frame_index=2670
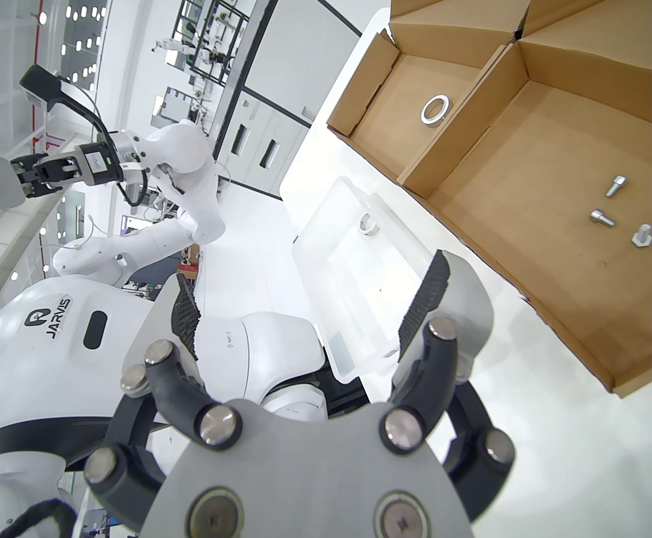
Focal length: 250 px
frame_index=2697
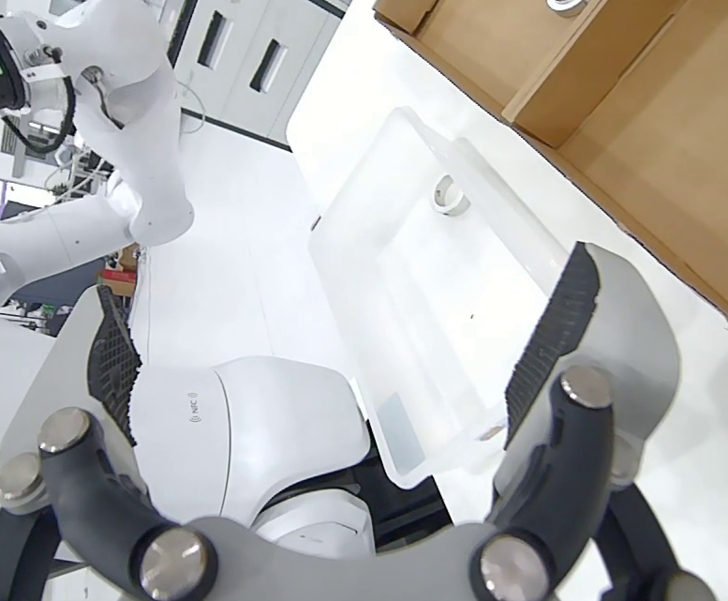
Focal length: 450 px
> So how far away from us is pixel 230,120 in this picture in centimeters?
Looks like 102.4 cm.
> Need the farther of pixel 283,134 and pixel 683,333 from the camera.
That would be pixel 283,134.
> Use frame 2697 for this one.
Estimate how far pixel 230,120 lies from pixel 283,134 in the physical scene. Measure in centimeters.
It comes to 14.3 cm.
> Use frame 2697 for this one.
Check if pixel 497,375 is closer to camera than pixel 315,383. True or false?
True.
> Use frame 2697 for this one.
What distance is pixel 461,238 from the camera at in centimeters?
46.9 cm from the camera.
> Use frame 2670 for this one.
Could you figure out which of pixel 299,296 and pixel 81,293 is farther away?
Pixel 299,296 is the farther one.
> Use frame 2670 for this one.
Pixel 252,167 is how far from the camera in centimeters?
Its depth is about 102.6 cm.
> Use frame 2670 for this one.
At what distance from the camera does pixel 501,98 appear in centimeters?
Roughly 30.1 cm.
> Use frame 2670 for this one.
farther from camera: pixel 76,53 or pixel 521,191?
Pixel 76,53, it's more distant.
